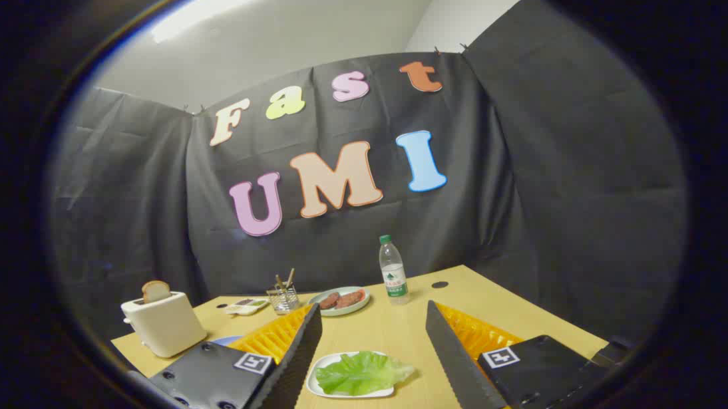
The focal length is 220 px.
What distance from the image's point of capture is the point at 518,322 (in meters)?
0.283

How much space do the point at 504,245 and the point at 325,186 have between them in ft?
2.991

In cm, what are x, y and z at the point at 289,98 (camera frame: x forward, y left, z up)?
(111.1, 45.2, 73.3)

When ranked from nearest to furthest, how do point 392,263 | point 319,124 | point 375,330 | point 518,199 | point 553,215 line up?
point 375,330, point 392,263, point 553,215, point 518,199, point 319,124

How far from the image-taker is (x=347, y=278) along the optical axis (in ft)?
3.148

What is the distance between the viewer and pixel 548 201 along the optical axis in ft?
2.287

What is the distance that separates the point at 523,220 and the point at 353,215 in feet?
2.689

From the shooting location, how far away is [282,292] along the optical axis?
0.645 metres

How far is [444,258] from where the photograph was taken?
0.893 meters

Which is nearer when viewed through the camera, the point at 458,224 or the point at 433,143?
the point at 458,224

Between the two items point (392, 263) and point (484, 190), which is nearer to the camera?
point (392, 263)

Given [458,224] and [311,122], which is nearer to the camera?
[458,224]

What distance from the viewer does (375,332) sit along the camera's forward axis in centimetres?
41.5

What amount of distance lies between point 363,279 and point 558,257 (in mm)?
916

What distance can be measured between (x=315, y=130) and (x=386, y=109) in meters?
0.384

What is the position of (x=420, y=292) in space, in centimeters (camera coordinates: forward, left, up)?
(61.5, -17.7, -31.7)

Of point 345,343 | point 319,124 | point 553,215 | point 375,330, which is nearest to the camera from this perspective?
point 345,343

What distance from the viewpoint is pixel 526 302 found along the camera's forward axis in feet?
1.126

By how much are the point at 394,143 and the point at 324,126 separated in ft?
1.243

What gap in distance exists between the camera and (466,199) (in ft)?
2.954

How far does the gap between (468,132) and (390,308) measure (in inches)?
37.53

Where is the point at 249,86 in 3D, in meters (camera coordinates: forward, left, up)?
(1.170, 0.816, 0.981)

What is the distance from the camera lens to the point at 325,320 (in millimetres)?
527
